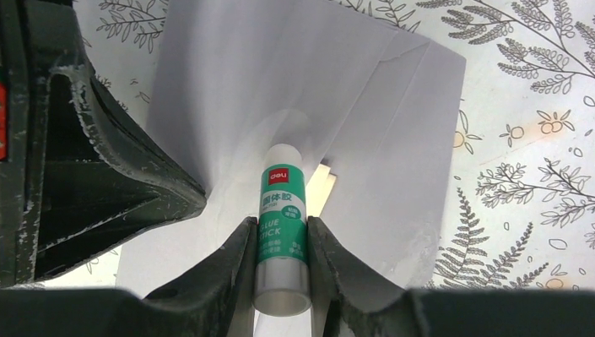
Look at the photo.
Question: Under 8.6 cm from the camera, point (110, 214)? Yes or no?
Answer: No.

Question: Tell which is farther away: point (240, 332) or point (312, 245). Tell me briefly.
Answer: Point (312, 245) is more distant.

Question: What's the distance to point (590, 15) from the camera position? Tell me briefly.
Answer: Somewhere near 15.2 cm.

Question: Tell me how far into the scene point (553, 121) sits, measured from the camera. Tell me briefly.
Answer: Its depth is about 16.8 cm.

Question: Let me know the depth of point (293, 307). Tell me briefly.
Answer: 11.8 cm, roughly.

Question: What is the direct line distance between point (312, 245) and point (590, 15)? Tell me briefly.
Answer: About 14.7 cm, straight-line.

